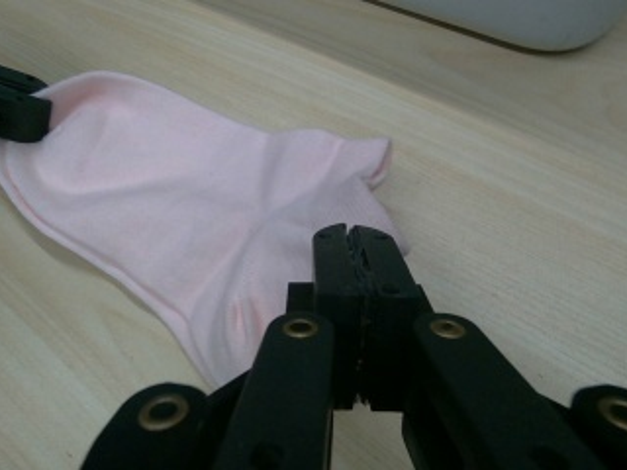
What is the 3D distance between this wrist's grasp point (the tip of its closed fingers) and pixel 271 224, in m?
0.051

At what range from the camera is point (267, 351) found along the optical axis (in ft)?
0.214

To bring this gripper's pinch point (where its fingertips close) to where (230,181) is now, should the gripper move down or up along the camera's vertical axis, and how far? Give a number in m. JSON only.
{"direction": "up", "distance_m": 0.028}

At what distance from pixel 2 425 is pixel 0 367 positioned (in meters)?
0.022

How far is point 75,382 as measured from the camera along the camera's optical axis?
151 millimetres

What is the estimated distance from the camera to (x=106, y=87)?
196 mm

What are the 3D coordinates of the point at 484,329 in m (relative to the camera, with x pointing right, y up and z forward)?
(0.057, -0.032, 0.142)

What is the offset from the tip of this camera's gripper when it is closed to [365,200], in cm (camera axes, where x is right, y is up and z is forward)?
(0.9, 1.8, 3.4)

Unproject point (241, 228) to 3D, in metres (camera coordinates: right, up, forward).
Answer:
(-0.027, 0.003, 0.162)

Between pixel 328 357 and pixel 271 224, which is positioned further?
pixel 271 224

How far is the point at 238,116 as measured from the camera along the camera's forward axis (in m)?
0.197

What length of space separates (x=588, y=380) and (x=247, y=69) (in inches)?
7.53

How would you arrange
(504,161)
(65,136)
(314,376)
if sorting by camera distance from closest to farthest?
1. (314,376)
2. (504,161)
3. (65,136)

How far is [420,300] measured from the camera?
0.078m

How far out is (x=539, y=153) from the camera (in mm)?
170

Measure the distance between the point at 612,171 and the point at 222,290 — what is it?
0.504 ft

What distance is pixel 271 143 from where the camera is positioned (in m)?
0.177

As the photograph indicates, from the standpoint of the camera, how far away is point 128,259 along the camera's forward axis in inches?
6.57

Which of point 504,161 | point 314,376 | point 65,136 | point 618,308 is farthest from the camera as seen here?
point 65,136

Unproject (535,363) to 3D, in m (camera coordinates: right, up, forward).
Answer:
(0.071, -0.041, 0.136)

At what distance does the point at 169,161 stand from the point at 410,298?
0.464 ft

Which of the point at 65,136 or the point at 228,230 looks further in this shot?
the point at 65,136

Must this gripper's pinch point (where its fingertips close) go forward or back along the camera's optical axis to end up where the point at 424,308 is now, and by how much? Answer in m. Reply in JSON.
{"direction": "back", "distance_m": 0.034}

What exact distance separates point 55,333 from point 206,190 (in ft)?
0.258

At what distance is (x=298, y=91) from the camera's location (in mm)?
200

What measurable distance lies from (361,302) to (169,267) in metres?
0.106

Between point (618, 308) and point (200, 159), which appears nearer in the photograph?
point (618, 308)
